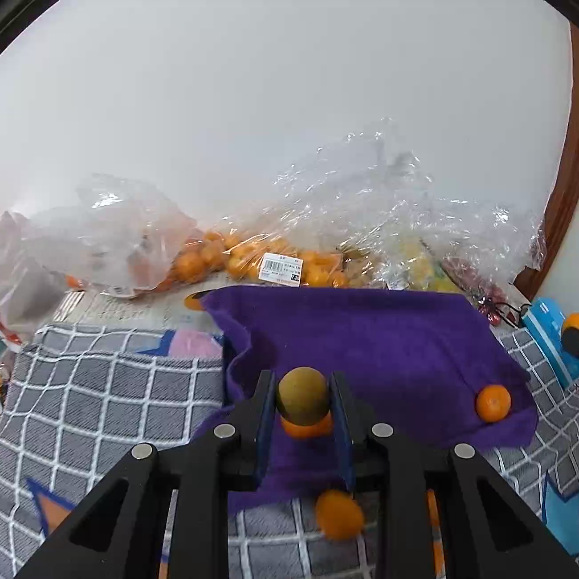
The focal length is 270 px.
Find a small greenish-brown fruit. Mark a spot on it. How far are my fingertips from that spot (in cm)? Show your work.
Where the fingertips would meet: pixel (301, 381), depth ≈ 13.1 cm
Small greenish-brown fruit: pixel (302, 394), depth ≈ 10.6 cm
Ahead = object depth - fingertip depth = 10.6 - 13.1 = -2.5 cm
Right of the fingertips ≈ 0.0 cm
Down from the fingertips ≈ -0.1 cm
Straight-line distance = √(ahead² + right² + down²) = √((-2.5)² + 0.0² + (-0.1)²) = 2.5 cm
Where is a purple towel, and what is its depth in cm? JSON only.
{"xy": [418, 354], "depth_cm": 29.9}
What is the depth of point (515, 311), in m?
0.395
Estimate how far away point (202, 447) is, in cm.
6.8
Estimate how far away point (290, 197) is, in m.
0.331
